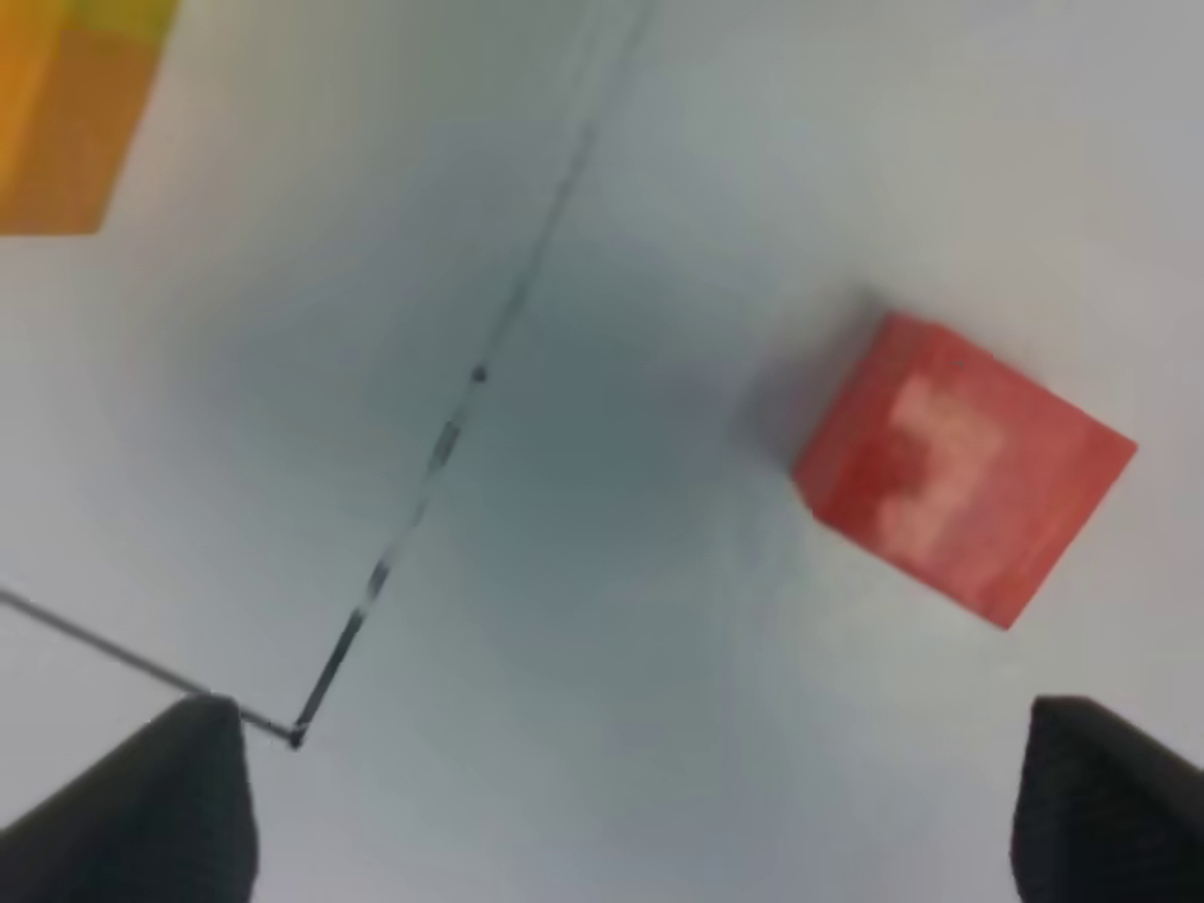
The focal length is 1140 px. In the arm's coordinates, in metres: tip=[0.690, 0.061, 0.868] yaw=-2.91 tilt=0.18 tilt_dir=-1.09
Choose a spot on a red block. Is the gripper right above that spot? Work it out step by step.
Red block: pixel (954, 469)
Spot straight below the gripper: (651, 472)
Gap right in the image ≈ 0.053 m
Gap up in the image ≈ 0.009 m
Image right, in the arm's axes = (cos(yaw), sin(yaw)) = (cos(-2.91), sin(-2.91)) = (-0.973, -0.230)
Image up, in the arm's axes = (-sin(yaw), cos(yaw)) = (0.230, -0.973)
Move = gap right × image right + gap up × image up = 0.053 × (-0.973, -0.230) + 0.009 × (0.230, -0.973) = (-0.049, -0.021) m
Target = tip + move = (0.690, 0.061) + (-0.049, -0.021) = (0.641, 0.040) m
Distance to move = √((-0.049)² + (-0.021)²) = 0.053 m
Lined up (within 0.02 m)? 0.053 ≥ 0.02, so no
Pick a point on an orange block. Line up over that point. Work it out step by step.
Orange block: pixel (78, 57)
Spot straight below the gripper: (651, 472)
Gap right in the image ≈ -0.106 m
Gap up in the image ≈ 0.082 m
Image right, in the arm's axes = (cos(yaw), sin(yaw)) = (cos(-2.91), sin(-2.91)) = (-0.973, -0.230)
Image up, in the arm's axes = (-sin(yaw), cos(yaw)) = (0.230, -0.973)
Move = gap right × image right + gap up × image up = -0.106 × (-0.973, -0.230) + 0.082 × (0.230, -0.973) = (0.122, -0.055) m
Target = tip + move = (0.690, 0.061) + (0.122, -0.055) = (0.812, 0.006) m
Distance to move = √(0.122² + (-0.055)²) = 0.134 m
Lined up before the move (within 0.02 m)? 0.134 ≥ 0.02, so no
